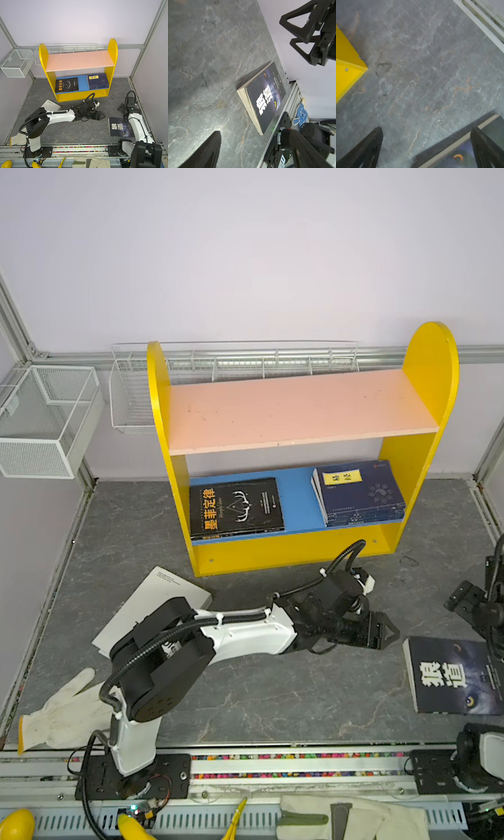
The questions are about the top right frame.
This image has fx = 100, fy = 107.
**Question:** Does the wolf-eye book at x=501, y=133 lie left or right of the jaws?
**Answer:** Right for the wolf-eye book at x=501, y=133.

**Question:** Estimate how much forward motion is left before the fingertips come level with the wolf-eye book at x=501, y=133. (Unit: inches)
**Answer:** 2.0 in ahead.

